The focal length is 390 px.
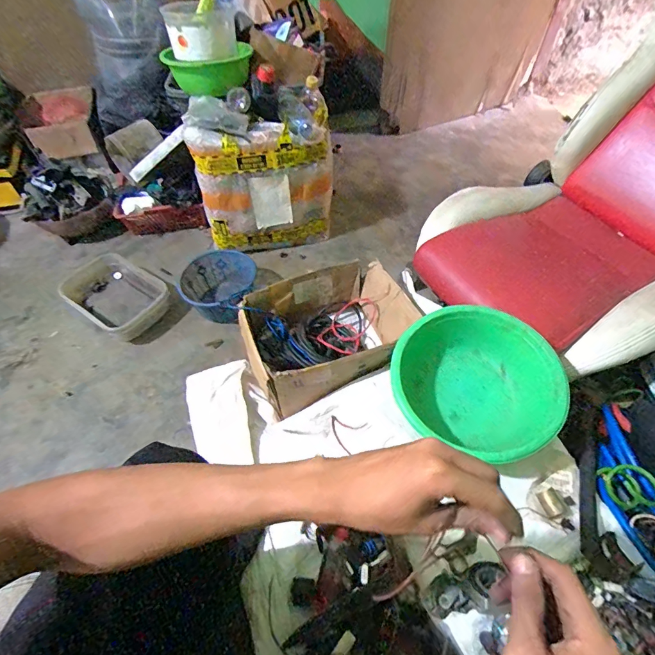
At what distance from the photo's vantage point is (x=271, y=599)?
2.089 ft

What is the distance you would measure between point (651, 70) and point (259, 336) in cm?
100.0

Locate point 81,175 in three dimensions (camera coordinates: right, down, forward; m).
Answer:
(-0.664, -0.411, 1.062)

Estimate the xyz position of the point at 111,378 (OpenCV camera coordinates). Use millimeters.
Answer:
(-487, 115, 888)

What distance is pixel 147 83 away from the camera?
1.178m

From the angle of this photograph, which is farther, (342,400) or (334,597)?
(342,400)

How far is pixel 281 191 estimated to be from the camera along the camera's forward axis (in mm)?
980

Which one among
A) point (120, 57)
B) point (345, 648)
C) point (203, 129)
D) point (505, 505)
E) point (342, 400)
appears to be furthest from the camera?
point (120, 57)

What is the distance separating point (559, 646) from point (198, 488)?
25.2 cm

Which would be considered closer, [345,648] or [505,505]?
[505,505]

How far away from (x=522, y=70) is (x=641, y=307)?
1.294 m

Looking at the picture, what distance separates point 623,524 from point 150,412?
87.4 cm

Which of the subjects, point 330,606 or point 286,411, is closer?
point 330,606

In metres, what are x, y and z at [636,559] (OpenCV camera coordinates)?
(0.438, 0.330, 0.559)

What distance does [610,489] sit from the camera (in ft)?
2.042

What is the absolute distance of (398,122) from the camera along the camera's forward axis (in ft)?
4.792

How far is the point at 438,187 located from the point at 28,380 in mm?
1324

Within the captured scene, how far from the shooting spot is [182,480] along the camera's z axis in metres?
0.288

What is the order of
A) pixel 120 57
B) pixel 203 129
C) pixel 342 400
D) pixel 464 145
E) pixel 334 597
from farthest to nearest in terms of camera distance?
1. pixel 464 145
2. pixel 120 57
3. pixel 203 129
4. pixel 342 400
5. pixel 334 597

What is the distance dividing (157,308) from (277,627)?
688 mm

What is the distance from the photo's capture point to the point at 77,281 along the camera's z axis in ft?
3.317

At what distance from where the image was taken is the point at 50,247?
42.26 inches

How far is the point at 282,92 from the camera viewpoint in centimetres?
93.9
